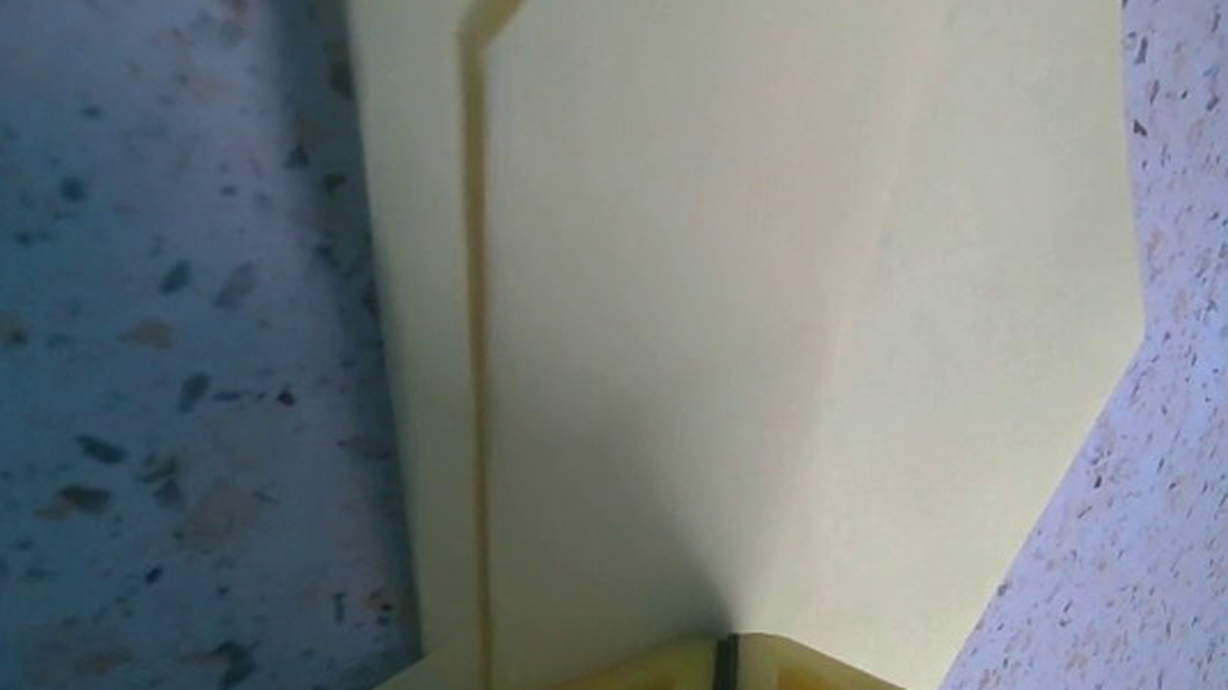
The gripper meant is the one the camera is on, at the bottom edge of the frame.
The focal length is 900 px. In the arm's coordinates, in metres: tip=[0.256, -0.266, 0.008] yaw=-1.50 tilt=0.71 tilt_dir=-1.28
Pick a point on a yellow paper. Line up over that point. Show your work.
Yellow paper: at (780, 221)
Spot straight below the gripper: (711, 677)
Error right in the picture ≈ 0.008 m
Error up in the picture ≈ 0.048 m
Picture right, in the arm's axes = (cos(yaw), sin(yaw)) = (cos(-1.50), sin(-1.50)) = (0.071, -0.997)
Picture up, in the arm's axes = (-sin(yaw), cos(yaw)) = (0.997, 0.071)
Move = error right * picture right + error up * picture up = 0.008 * (0.071, -0.997) + 0.048 * (0.997, 0.071) = (0.048, -0.005) m
Target = tip + move = (0.256, -0.266) + (0.048, -0.005) = (0.304, -0.271) m
Length of the move = sqrt(0.048^2 + (-0.005)^2) = 0.048 m
Already lined up (within 0.02 m)? 0.048 >= 0.02, so no
